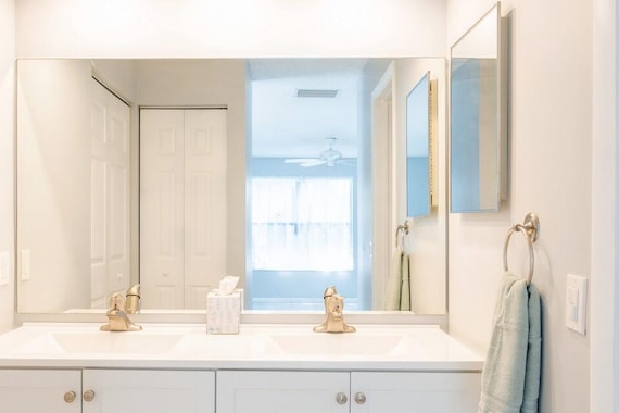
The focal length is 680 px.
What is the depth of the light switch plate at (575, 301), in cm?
138.3
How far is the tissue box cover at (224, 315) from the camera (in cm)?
237.7
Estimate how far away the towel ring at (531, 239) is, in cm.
162.5
